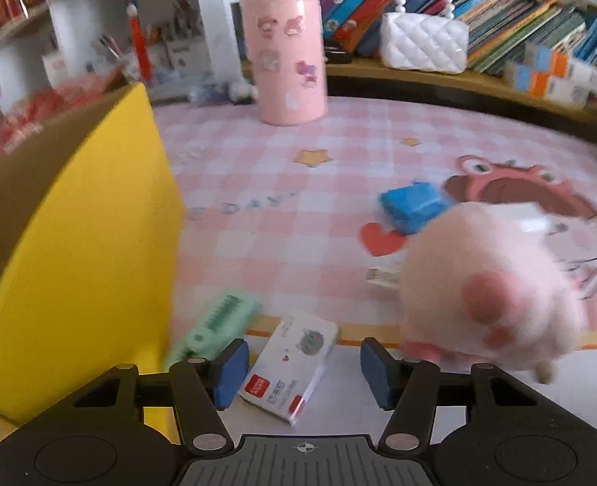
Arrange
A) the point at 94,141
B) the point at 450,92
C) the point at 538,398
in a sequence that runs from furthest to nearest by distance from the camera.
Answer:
the point at 450,92 → the point at 94,141 → the point at 538,398

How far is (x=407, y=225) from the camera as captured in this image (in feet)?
0.738

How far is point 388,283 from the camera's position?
7.60 inches

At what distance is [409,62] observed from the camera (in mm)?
393

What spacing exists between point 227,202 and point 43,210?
0.627 ft

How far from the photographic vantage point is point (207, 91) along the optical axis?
0.444 meters

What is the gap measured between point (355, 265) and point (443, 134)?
0.760 ft

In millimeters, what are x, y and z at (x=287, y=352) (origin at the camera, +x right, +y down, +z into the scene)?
(-6, 55, 158)

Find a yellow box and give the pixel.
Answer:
[86,235]

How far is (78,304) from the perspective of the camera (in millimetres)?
101

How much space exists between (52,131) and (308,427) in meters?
0.271

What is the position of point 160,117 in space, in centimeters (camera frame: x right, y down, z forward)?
(-21.6, -19.9, 46.0)

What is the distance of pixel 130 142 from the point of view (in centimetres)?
17.0

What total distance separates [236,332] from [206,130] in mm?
303

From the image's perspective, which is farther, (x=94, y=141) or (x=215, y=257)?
(x=215, y=257)

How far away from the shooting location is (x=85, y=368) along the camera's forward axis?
9.4 centimetres

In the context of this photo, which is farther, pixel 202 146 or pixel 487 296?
pixel 202 146

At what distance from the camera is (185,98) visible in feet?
1.760
